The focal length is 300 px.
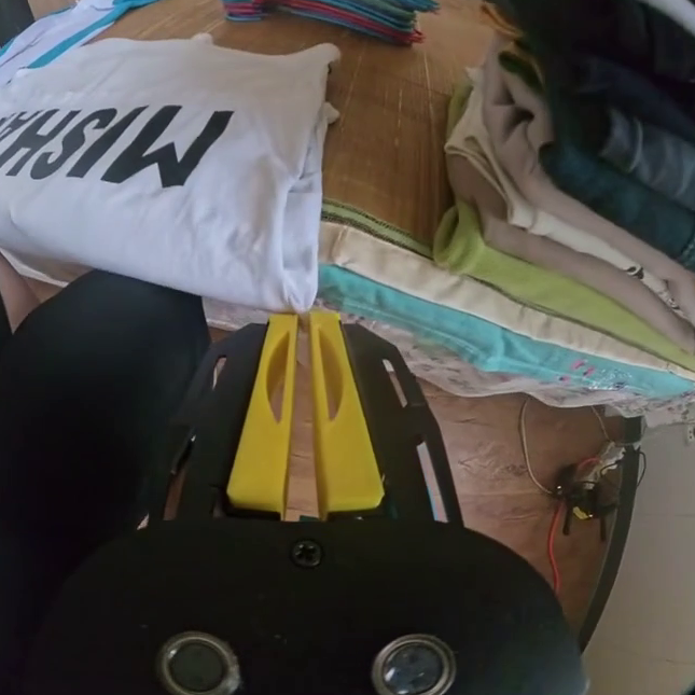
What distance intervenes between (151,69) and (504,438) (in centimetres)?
110.5

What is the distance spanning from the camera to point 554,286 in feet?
0.76

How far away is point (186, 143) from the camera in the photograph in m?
0.18

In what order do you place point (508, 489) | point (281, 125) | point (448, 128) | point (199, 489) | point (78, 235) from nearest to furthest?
1. point (199, 489)
2. point (78, 235)
3. point (281, 125)
4. point (448, 128)
5. point (508, 489)

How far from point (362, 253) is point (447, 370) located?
0.26 m

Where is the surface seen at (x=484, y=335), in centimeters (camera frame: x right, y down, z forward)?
(12.7, -0.9, 26.6)

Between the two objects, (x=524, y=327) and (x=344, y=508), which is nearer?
(x=344, y=508)

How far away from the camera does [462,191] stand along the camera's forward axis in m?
0.22

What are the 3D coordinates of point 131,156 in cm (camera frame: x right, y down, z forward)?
(-16.4, -14.6, 16.4)

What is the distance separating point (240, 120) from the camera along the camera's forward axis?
0.20 metres

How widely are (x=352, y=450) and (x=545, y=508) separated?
113.1 cm

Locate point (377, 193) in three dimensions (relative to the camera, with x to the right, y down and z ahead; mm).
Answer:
(28, -130, 236)

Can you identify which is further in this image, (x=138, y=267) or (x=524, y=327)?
(x=524, y=327)

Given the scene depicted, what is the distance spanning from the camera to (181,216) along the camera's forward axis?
0.560 feet

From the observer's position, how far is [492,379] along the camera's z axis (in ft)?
1.28

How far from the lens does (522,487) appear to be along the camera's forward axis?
81.6 centimetres

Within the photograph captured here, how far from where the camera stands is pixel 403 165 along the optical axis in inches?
10.03

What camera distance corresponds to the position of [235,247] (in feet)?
0.58

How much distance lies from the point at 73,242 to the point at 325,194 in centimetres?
20.4

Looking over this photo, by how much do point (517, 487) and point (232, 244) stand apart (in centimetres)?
101.0

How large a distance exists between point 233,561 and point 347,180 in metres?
0.26

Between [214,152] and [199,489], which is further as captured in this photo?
[214,152]

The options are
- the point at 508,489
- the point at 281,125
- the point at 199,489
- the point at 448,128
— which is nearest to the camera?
the point at 199,489
